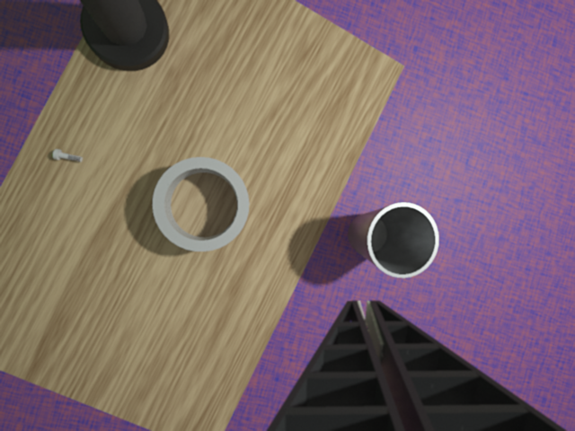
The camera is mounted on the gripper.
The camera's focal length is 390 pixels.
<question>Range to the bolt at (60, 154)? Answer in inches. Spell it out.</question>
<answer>seventeen inches</answer>
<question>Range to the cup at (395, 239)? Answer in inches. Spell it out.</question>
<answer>eighteen inches</answer>
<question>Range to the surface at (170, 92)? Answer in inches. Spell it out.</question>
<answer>eighteen inches</answer>
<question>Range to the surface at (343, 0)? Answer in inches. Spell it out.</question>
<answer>nineteen inches</answer>
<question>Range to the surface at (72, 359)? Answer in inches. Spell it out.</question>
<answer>seventeen inches</answer>
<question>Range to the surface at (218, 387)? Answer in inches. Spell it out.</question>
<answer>eighteen inches</answer>
